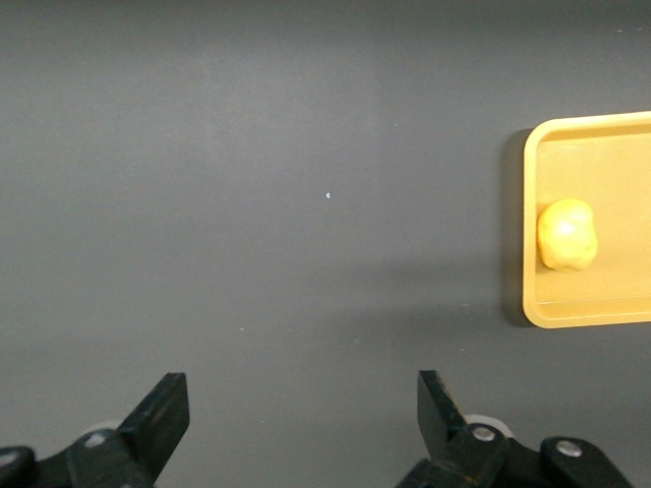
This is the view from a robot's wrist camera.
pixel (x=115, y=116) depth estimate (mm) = 495
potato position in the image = (x=566, y=235)
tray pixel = (x=569, y=316)
